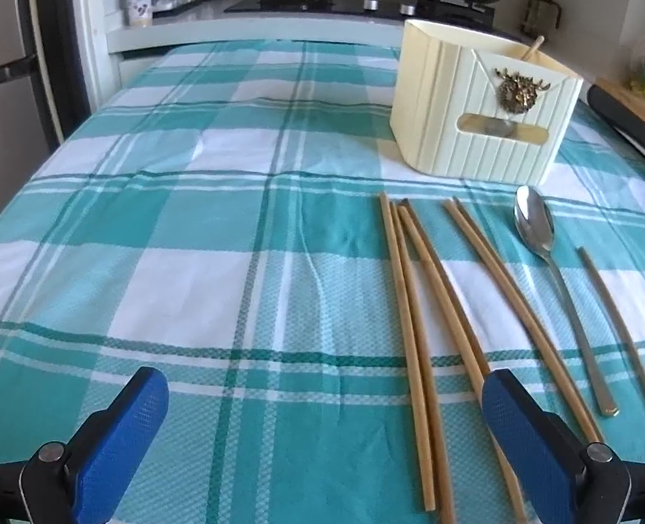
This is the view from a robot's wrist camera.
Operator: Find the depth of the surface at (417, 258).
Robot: 0.252 m.
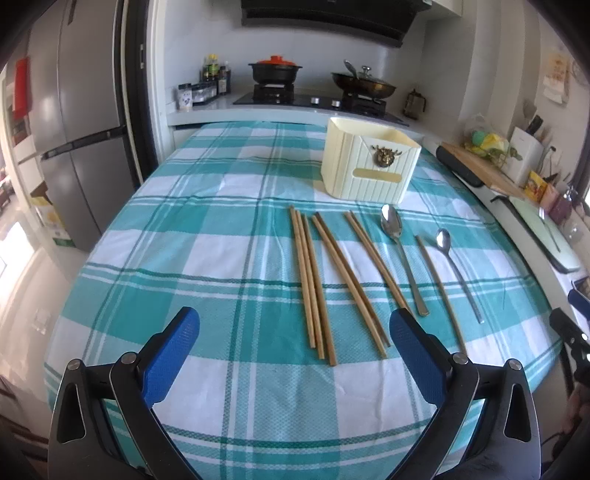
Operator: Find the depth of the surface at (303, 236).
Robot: 0.319 m.
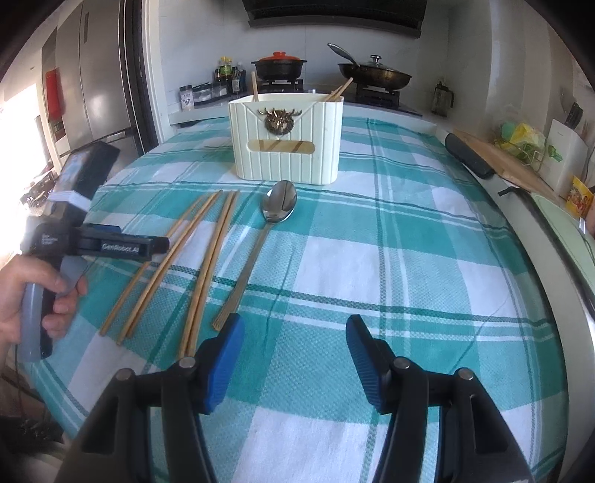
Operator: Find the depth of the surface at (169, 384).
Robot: 0.060 m.
